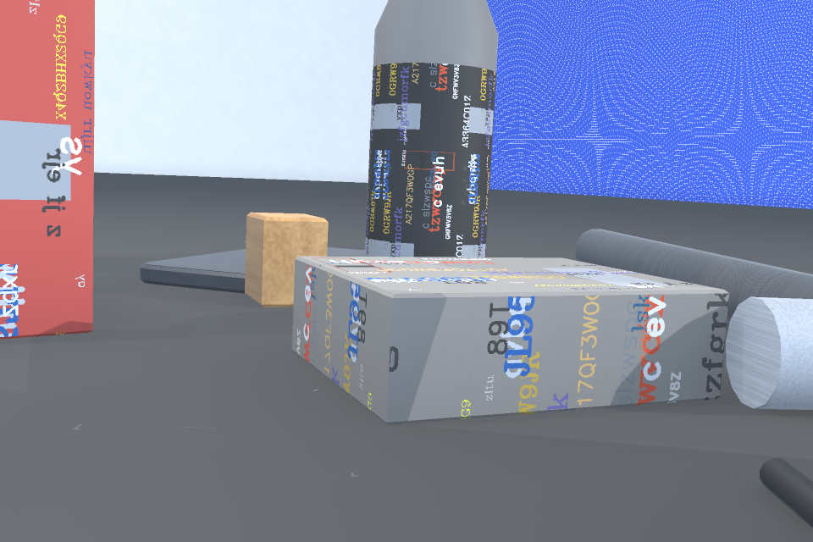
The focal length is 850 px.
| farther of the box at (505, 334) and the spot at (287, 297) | the spot at (287, 297) |
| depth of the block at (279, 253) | 31.6 centimetres |
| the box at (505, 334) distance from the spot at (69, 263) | 13.8 centimetres |
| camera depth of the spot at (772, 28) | 291.3 centimetres |
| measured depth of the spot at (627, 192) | 339.4 centimetres |
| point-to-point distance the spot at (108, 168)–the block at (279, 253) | 324.8 centimetres |
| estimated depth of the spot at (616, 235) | 45.2 centimetres |
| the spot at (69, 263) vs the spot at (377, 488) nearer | the spot at (377, 488) |
